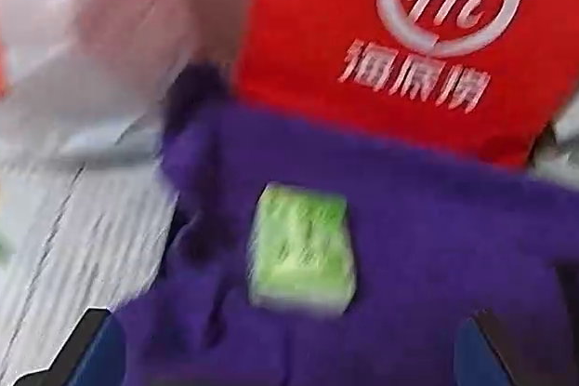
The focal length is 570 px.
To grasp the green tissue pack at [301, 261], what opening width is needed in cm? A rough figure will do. 6 centimetres
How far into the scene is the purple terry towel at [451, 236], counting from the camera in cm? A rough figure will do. 40 centimetres
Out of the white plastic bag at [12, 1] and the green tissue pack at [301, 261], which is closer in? the white plastic bag
